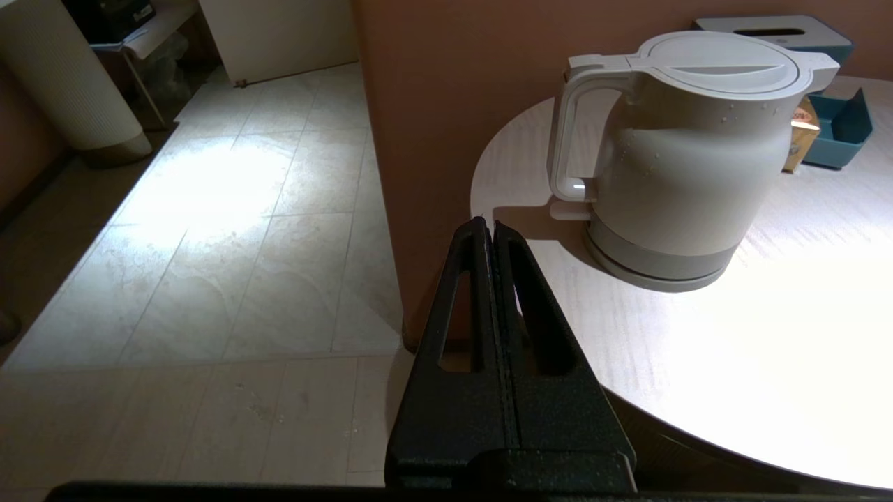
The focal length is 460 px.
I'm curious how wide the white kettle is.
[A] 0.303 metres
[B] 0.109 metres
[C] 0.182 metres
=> C
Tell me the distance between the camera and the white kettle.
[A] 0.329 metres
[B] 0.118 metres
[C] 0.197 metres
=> A
